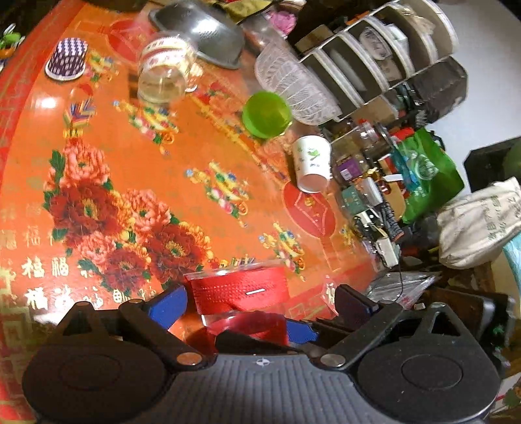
Query: Teleop here, how wide is the white paper cup at pixel (312, 150) so I can set the jaws?
Result: 5.7 centimetres
Query: How much distance separates the camera from the white paper cup at pixel (312, 150)?
Result: 36.6 centimetres
Query: What's the camera depth reading for the green cup at pixel (266, 115)?
Result: 33.5 centimetres
